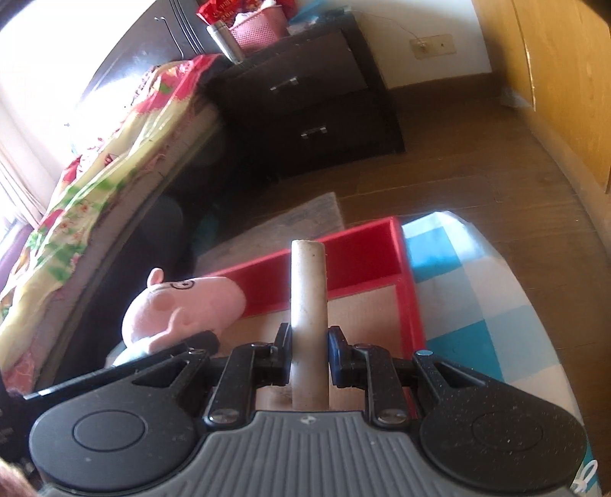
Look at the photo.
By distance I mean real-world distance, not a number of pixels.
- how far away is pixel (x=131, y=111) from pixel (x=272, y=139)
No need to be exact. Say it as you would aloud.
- Sixty-five centimetres.
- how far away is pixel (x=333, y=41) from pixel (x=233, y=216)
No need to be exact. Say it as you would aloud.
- Seventy-two centimetres.
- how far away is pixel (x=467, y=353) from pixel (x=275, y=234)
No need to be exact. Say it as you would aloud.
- Thirty-one centimetres.
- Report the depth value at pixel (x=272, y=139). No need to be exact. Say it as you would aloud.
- Ninety-one centimetres.
